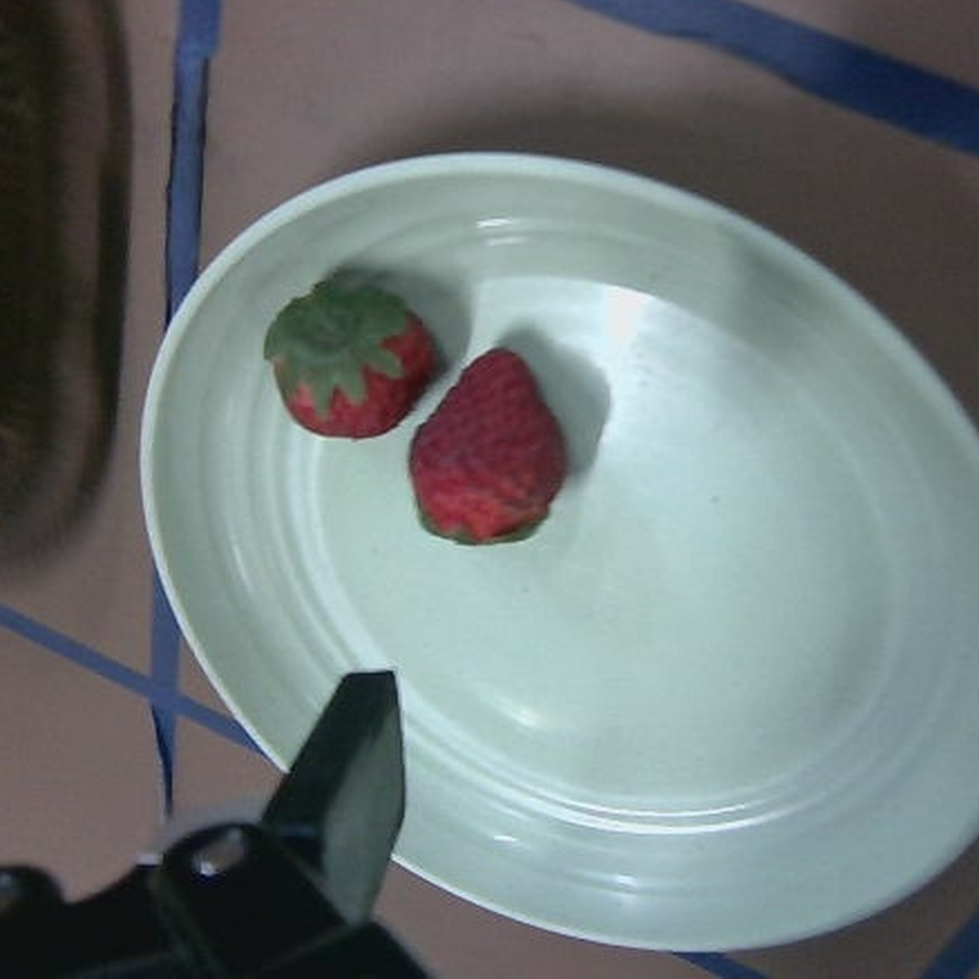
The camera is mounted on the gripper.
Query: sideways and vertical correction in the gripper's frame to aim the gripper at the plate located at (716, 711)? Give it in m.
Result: right 0.005 m; down 0.042 m
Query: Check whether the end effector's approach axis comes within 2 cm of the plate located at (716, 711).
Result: no
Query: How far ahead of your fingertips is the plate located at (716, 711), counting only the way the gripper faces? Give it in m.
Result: 0.078 m
